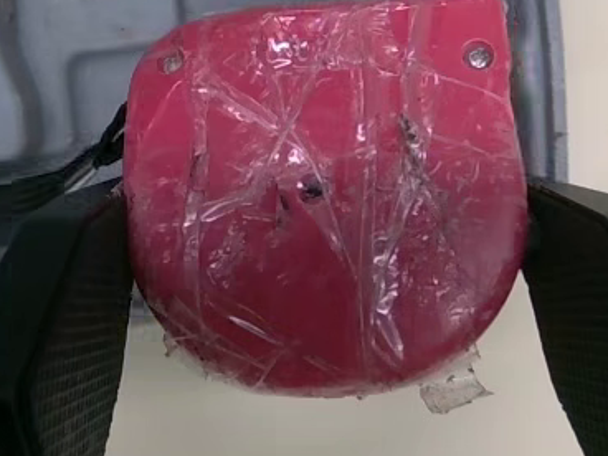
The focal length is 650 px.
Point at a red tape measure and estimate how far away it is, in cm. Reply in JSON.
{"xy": [316, 215], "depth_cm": 8.7}
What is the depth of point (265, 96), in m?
0.09
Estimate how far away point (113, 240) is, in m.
0.09
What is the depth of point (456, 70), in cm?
9.2
